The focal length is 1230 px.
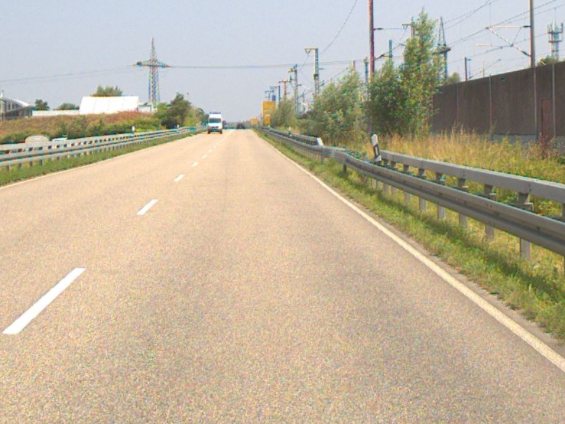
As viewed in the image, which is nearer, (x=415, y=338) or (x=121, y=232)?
(x=415, y=338)

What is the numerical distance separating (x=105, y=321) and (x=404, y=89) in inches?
1668

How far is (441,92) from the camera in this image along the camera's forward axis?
6145 centimetres

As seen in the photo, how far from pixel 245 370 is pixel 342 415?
4.53ft

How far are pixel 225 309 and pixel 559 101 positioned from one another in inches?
1188

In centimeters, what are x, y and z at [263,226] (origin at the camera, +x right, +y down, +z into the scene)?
(-28, 20, 1868)

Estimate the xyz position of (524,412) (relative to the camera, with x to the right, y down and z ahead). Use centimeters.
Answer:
(131, 103, 682)

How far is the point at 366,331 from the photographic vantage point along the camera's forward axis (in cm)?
935

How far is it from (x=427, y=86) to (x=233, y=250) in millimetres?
37418

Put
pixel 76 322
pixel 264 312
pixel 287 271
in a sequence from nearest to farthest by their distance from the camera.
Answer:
pixel 76 322
pixel 264 312
pixel 287 271

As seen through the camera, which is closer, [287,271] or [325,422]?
[325,422]

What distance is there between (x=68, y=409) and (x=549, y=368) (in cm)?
316

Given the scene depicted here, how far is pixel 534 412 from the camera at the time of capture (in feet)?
22.6

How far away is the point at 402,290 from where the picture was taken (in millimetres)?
11727

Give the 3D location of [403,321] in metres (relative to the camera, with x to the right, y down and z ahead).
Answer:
(0.95, 0.82, 9.84)

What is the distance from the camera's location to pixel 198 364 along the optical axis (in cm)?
811

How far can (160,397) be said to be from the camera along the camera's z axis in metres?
7.12

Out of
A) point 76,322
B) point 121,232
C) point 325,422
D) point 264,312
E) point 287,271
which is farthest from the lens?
point 121,232

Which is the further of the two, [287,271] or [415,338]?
[287,271]

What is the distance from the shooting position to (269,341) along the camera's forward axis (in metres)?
8.86

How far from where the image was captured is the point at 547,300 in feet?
33.7

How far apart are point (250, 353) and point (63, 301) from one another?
2.84 m

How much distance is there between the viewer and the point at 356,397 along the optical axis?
7.10m
